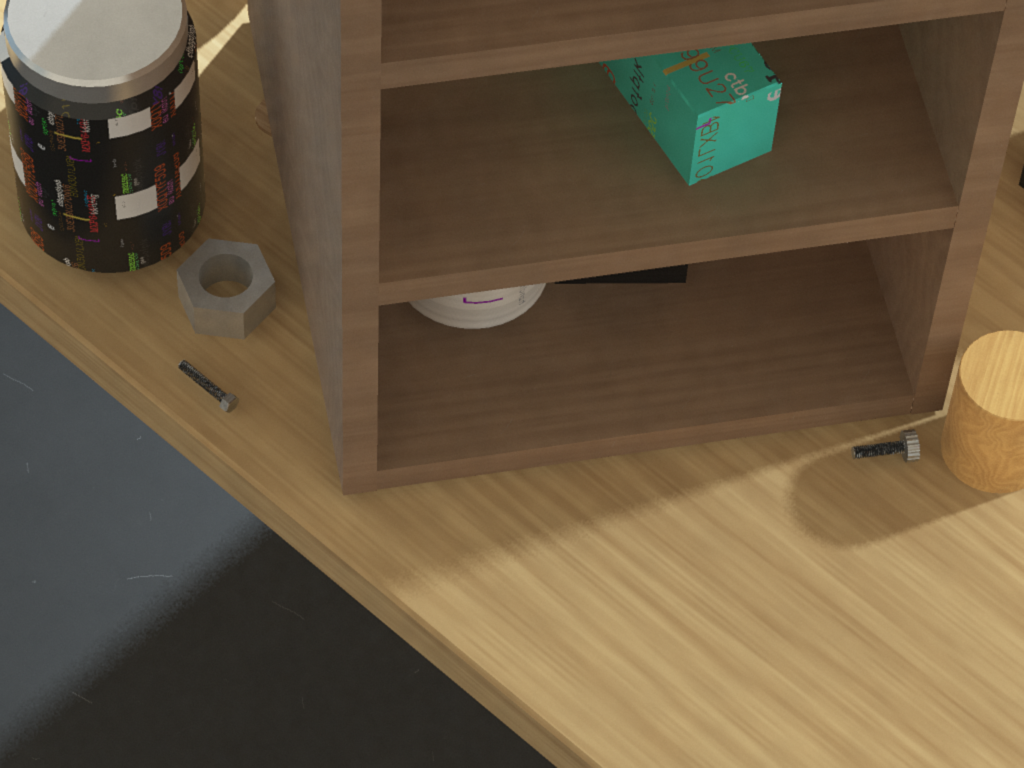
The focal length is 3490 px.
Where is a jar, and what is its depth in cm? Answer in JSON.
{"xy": [104, 128], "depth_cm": 148.7}
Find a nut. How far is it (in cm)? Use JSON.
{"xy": [220, 268], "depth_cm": 157.1}
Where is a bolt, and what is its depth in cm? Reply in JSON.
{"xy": [210, 387], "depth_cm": 153.9}
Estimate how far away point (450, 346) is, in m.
1.543
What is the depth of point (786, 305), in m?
1.562
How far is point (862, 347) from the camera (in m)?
1.551
